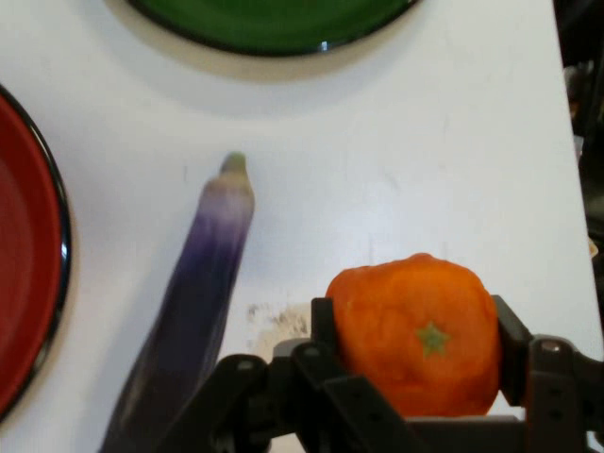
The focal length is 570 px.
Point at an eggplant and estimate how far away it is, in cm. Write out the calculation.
Pixel: (176, 358)
Endpoints: (163, 299), (224, 324)
Size in pixels = sqrt((224 - 163)**2 + (324 - 299)**2) = 66 px
Actual size ~ 3.3 cm
Distance from the camera = focal length * actual size / size in pixels = 570 * 3.3 / 66 = 28.5 cm
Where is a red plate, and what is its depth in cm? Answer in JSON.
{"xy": [34, 217], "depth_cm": 30.5}
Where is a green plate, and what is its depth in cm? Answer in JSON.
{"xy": [257, 27], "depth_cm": 33.6}
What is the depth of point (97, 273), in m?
0.32
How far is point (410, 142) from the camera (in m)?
0.34
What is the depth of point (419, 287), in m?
0.16
